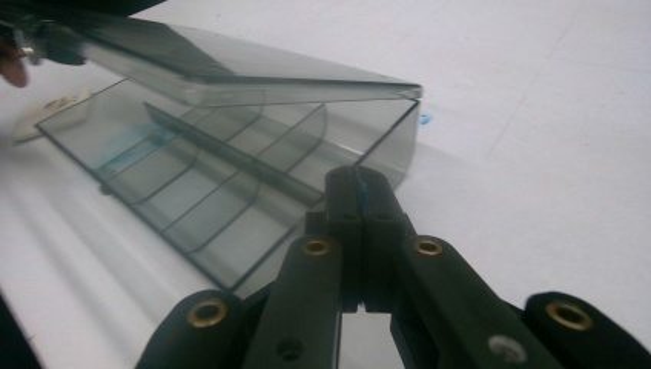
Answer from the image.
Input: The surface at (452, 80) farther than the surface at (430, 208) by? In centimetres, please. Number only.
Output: 8.0
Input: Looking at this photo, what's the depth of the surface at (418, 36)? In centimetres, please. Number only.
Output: 31.1
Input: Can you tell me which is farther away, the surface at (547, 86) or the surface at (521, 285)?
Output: surface at (547, 86)
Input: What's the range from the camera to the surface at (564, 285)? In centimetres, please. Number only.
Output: 13.5
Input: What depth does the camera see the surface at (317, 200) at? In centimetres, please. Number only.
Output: 18.2
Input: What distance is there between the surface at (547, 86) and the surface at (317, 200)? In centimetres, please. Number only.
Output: 18.3
